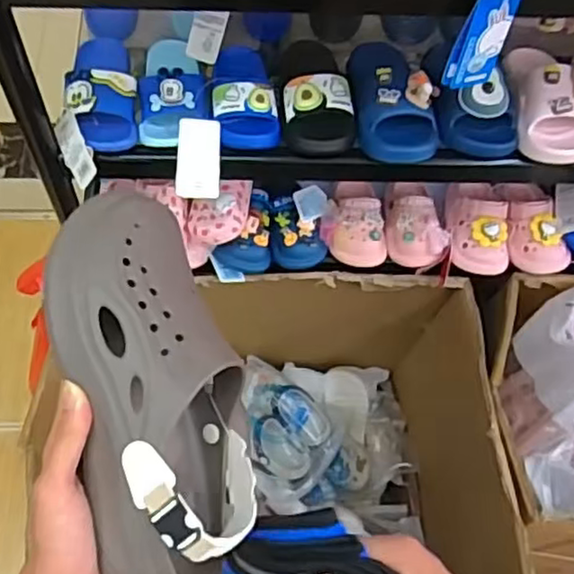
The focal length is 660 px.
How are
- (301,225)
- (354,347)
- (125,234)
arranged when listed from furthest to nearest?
(354,347), (301,225), (125,234)

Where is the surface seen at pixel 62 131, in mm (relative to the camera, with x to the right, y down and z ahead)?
(-263, -182, 762)

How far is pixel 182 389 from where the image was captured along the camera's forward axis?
39.7 centimetres

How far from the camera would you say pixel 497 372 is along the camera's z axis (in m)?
0.977

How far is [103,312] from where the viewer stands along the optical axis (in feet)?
1.350

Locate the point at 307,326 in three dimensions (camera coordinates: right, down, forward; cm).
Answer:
(4.1, 8.1, 138.1)

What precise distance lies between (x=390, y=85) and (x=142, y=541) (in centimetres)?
59.3

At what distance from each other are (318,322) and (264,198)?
442 millimetres

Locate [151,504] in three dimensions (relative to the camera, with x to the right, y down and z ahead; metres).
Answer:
(-0.079, 0.127, 0.381)

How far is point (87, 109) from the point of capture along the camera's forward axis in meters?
0.755

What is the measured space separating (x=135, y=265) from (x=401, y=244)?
643 mm

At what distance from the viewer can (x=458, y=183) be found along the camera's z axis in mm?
1090

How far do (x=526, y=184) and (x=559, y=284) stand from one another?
0.540ft

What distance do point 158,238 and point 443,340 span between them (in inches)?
29.61

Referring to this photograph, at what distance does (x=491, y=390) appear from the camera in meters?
0.961

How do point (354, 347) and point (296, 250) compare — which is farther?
point (354, 347)

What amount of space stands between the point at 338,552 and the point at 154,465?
12.8cm

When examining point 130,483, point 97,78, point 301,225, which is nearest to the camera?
point 130,483

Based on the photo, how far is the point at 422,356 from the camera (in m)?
1.238

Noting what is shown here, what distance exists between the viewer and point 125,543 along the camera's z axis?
39.4cm

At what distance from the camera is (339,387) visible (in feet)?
4.514

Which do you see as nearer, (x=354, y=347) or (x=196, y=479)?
(x=196, y=479)

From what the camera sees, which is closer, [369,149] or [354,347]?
[369,149]
